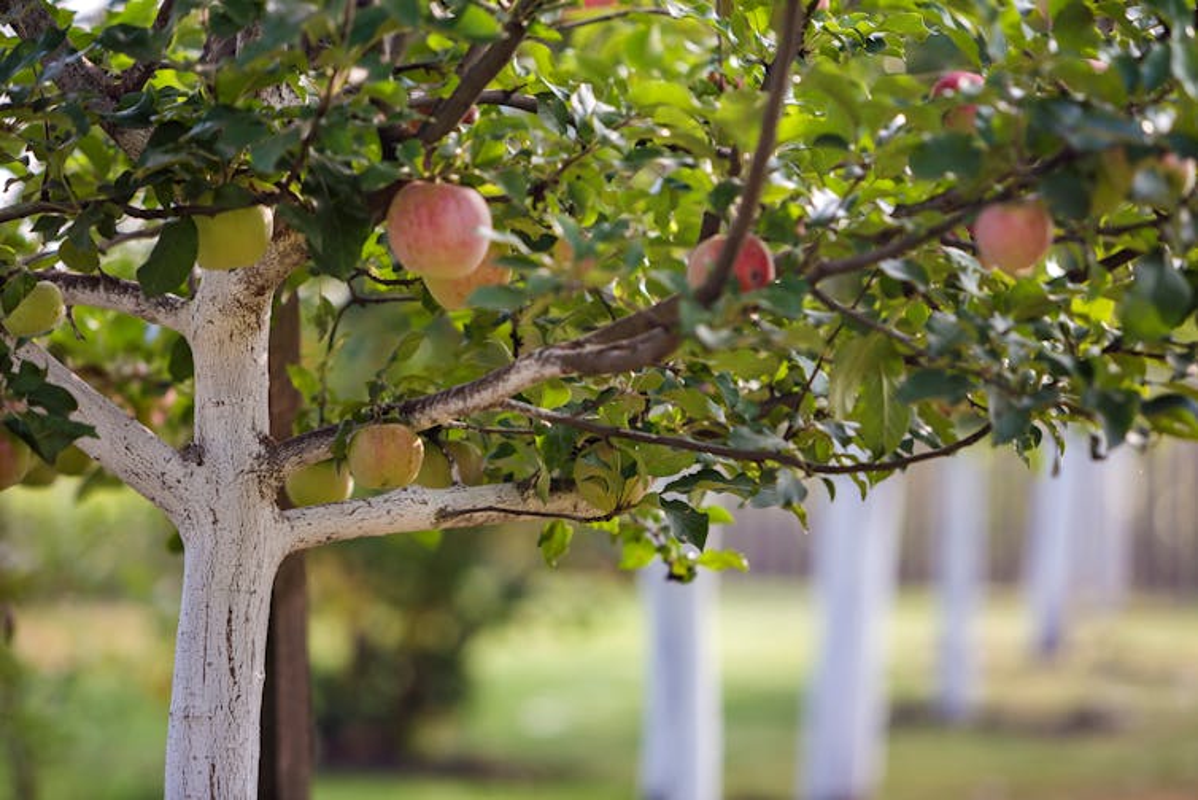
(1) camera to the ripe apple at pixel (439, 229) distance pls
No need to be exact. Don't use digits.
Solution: One hundred forty-seven centimetres
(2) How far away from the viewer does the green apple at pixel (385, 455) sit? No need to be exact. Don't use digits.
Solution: One hundred sixty-five centimetres
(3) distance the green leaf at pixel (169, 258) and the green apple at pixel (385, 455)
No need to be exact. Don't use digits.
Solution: Twenty-three centimetres
